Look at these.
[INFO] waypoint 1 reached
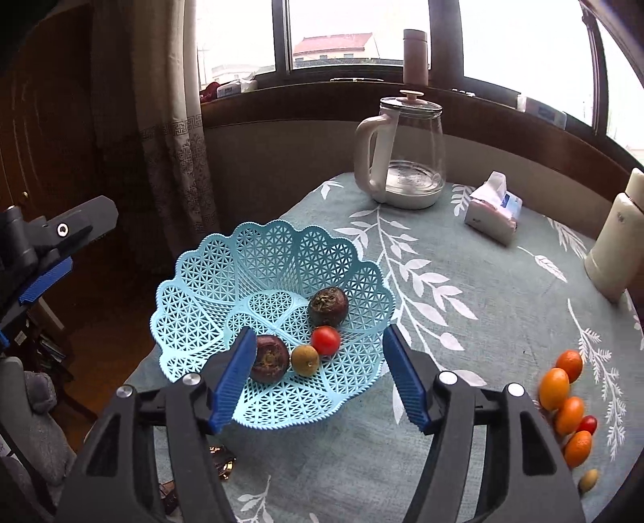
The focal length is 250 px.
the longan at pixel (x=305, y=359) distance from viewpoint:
0.20 m
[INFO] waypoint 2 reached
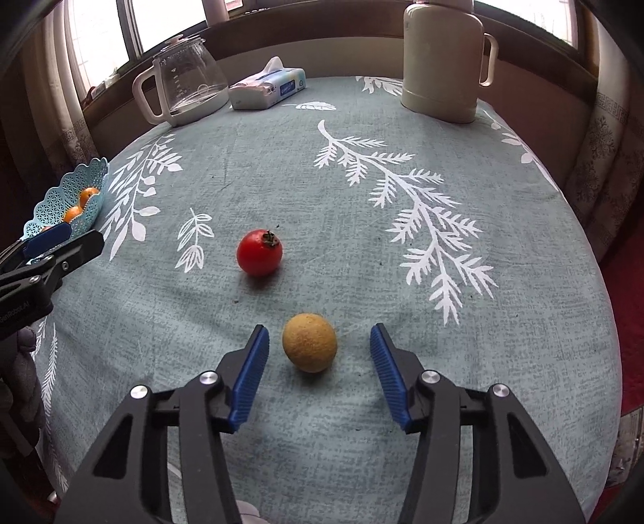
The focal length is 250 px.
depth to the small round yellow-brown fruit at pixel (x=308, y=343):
0.11 m
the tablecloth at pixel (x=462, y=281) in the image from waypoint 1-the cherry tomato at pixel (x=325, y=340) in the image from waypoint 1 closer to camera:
the cherry tomato
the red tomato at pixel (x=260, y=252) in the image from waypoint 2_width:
0.03 m
